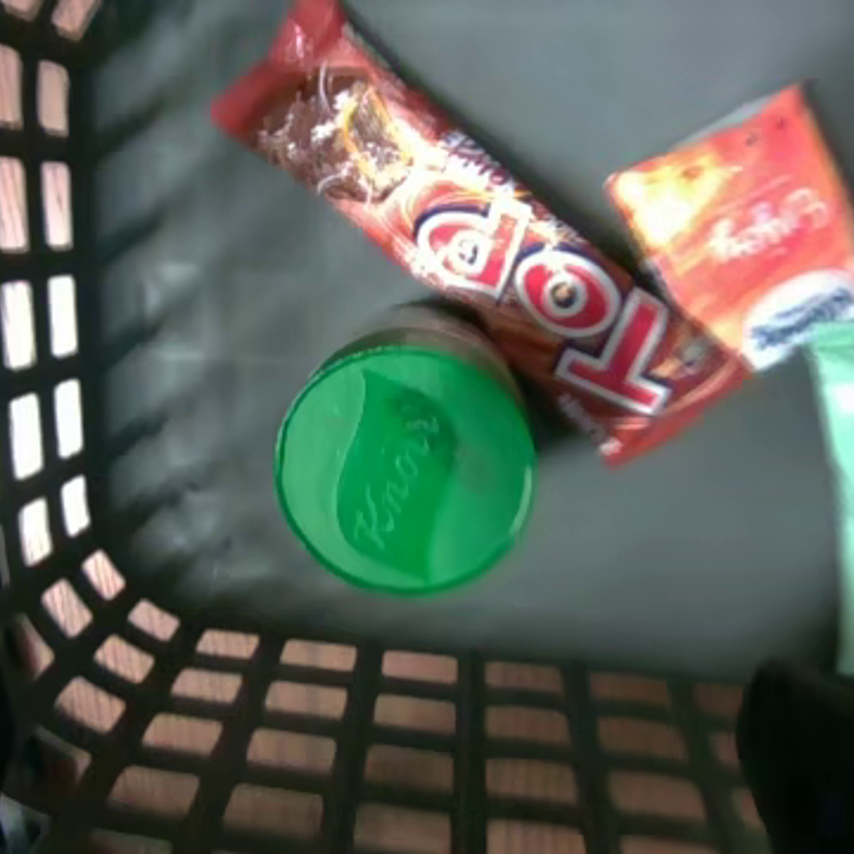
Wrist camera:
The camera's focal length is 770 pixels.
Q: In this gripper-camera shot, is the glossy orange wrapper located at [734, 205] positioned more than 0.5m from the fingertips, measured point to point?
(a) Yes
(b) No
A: (b) No
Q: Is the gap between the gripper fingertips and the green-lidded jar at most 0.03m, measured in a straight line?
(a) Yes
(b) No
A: (b) No
